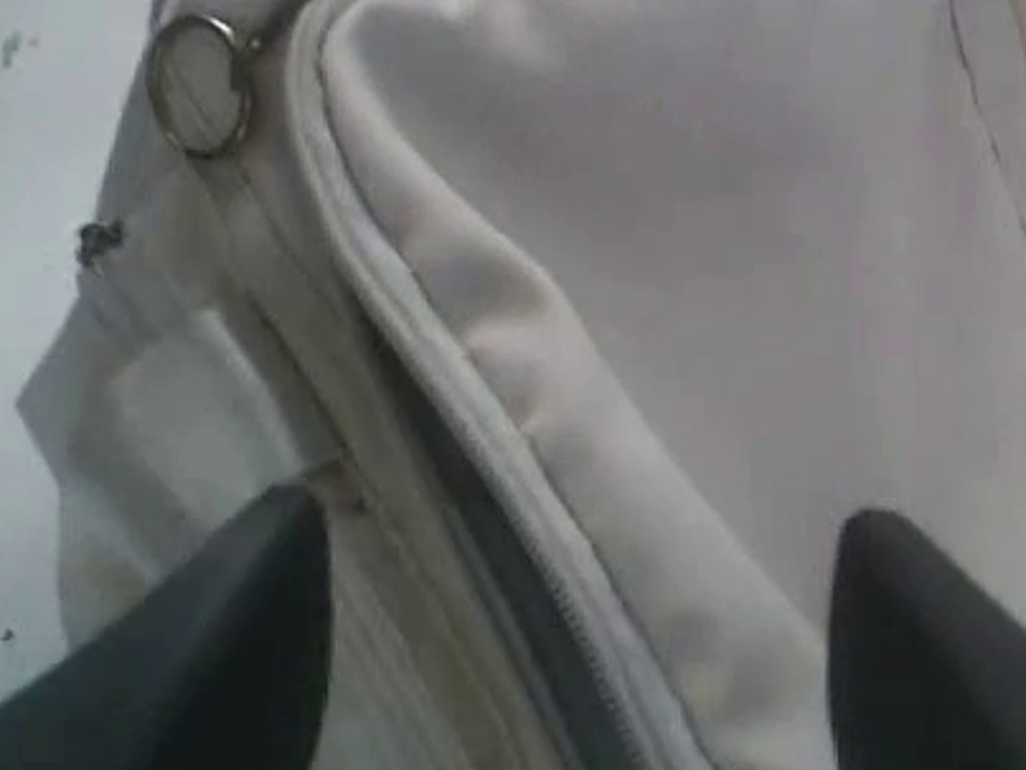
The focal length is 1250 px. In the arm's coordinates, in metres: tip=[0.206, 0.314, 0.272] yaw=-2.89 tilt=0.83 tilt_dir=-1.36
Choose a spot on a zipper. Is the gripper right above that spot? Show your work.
Zipper: at (539, 646)
Spot straight below the gripper: (549, 707)
Error right in the picture: about -0.002 m
Error up in the picture: about 0.009 m
Picture right, in the arm's axes = (cos(yaw), sin(yaw)) = (cos(-2.89), sin(-2.89)) = (-0.969, -0.249)
Picture up, in the arm's axes = (-sin(yaw), cos(yaw)) = (0.249, -0.969)
Move = error right * picture right + error up * picture up = -0.002 * (-0.969, -0.249) + 0.009 * (0.249, -0.969) = (0.004, -0.008) m
Target = tip + move = (0.206, 0.314) + (0.004, -0.008) = (0.210, 0.306) m
Distance to move = sqrt(0.004^2 + (-0.008)^2) = 0.009 m
Lined up (within 0.02 m)? 0.009 < 0.02, so yes
